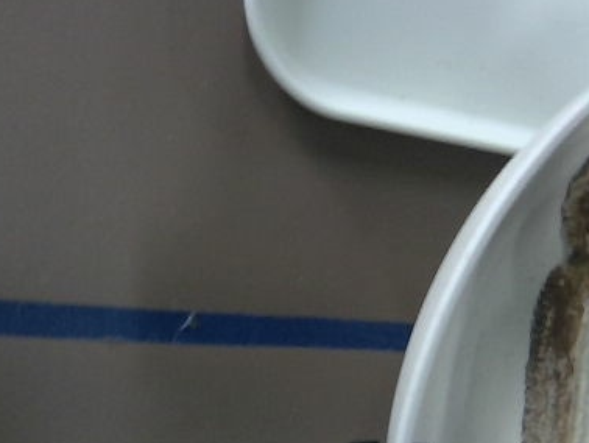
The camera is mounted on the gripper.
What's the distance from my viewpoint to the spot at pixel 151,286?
approx. 21.2 cm
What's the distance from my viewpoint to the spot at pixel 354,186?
approx. 22.6 cm
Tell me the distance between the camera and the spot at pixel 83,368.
approx. 21.0 cm
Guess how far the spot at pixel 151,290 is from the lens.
approx. 21.2 cm
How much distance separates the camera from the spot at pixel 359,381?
approx. 24.0 cm
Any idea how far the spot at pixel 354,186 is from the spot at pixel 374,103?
approx. 2.6 cm
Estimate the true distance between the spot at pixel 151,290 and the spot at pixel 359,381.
approx. 7.6 cm
